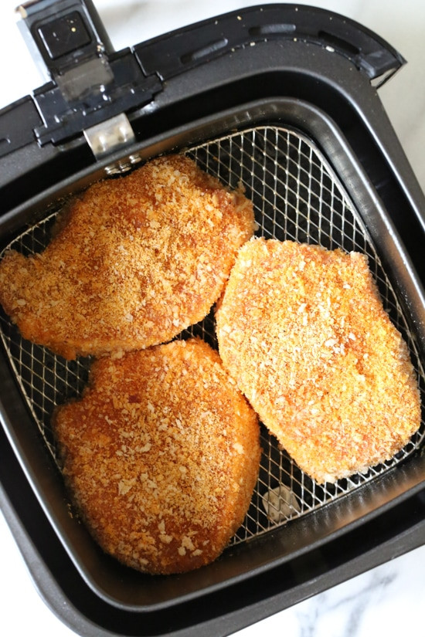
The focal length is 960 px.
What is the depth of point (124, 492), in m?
0.582
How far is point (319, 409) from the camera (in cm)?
58.2
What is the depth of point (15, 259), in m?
0.576
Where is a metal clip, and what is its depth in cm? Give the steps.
Position in the image: (110, 135)
Edges: (89, 145), (130, 125)
Apparent size = √((130 − 89)² + (145 − 125)²) = 46 px
Physical size ≈ 2.5 cm
Distance from the camera = focal length × physical size / apparent size = 960 × 2.5 / 46 = 52.2 cm
